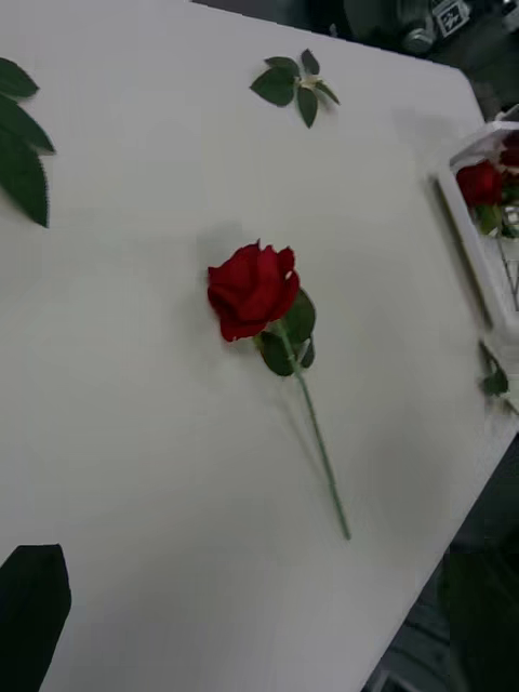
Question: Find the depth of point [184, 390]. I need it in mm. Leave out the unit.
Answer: 360

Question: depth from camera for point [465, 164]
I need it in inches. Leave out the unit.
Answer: 32.0

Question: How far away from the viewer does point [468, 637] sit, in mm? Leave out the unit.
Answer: 87

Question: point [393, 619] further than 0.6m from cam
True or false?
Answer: false

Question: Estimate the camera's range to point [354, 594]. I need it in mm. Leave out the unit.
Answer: 432

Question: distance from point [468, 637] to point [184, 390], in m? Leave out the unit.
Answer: 0.293

